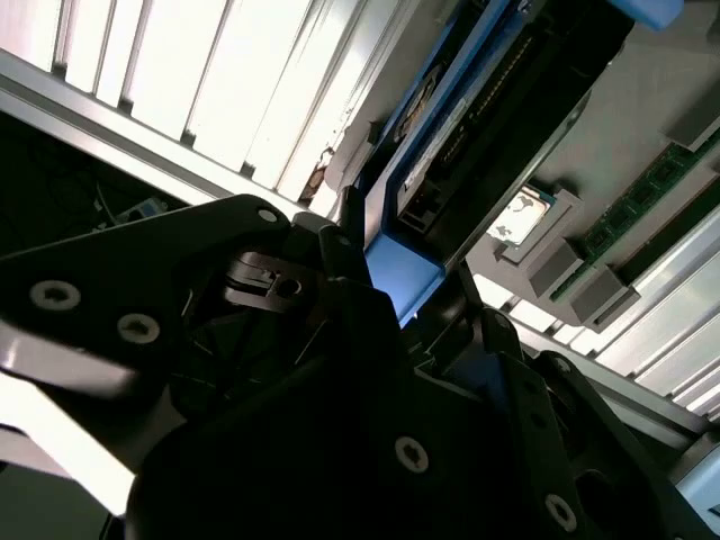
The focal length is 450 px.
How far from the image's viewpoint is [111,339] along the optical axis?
2.49 inches

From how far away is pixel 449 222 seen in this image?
120 millimetres

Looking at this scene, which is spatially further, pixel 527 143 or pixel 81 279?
pixel 527 143

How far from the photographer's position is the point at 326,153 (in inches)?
10.63

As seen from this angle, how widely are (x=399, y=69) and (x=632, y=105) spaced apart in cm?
12.6

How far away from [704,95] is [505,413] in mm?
238

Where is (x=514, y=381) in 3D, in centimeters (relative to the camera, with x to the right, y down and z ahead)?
(3.3, 2.4, 9.2)

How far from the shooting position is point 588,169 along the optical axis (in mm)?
252

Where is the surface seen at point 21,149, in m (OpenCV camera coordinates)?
(-0.882, -0.311, 1.152)

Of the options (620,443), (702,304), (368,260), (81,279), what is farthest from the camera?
(702,304)

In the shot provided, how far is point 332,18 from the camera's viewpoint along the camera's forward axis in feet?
0.76

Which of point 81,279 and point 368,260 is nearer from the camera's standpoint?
point 81,279

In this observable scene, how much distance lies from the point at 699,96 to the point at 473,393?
9.12 inches

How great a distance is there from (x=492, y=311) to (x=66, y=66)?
274 millimetres

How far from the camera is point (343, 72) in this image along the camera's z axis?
244 mm

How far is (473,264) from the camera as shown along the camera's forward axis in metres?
0.29

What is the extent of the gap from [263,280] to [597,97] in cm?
21.8

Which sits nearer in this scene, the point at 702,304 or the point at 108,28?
the point at 108,28

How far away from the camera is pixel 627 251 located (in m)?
0.28

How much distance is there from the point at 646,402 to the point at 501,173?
33.5cm

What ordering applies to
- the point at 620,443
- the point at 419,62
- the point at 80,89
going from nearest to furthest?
the point at 620,443
the point at 419,62
the point at 80,89

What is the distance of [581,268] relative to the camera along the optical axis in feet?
0.85

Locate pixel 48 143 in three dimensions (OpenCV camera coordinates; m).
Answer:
(-0.803, -0.323, 1.141)
